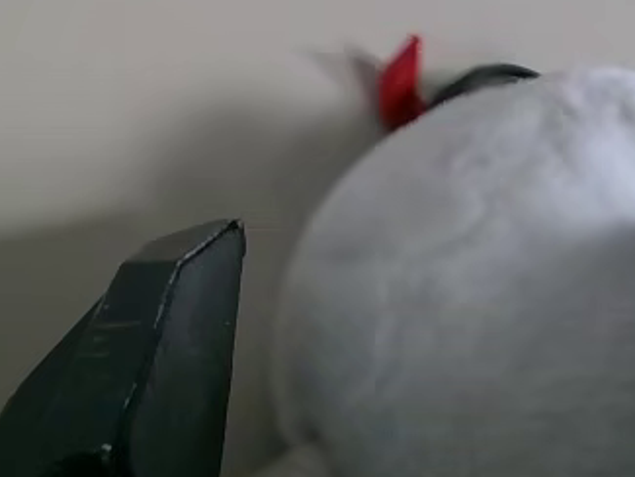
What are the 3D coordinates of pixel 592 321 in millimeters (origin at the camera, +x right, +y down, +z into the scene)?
(33, 10, 91)

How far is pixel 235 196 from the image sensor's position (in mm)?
144

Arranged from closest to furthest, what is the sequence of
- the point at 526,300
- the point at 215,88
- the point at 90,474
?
the point at 90,474 → the point at 526,300 → the point at 215,88

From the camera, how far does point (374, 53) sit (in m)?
0.213

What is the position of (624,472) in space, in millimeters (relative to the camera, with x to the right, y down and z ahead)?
(34, 26, 86)

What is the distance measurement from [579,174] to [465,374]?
0.098 ft

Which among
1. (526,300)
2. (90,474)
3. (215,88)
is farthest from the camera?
(215,88)

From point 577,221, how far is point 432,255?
19 millimetres

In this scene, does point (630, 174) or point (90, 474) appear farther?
point (630, 174)

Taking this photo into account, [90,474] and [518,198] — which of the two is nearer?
[90,474]

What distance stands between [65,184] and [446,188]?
59mm

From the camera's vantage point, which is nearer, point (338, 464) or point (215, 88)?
point (338, 464)

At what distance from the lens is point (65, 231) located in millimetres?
115

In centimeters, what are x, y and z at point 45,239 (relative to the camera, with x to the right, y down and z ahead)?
(-3.8, 0.0, 11.3)

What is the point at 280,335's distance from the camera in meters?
0.105

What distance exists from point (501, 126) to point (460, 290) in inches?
0.96

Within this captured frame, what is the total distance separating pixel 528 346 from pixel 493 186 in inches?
0.79

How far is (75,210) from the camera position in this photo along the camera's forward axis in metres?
0.119

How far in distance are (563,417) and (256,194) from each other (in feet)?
0.255

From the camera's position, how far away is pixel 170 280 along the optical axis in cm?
8.0

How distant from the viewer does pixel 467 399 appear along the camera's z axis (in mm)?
91

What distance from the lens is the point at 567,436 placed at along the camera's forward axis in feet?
0.288

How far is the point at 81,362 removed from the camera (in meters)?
0.072
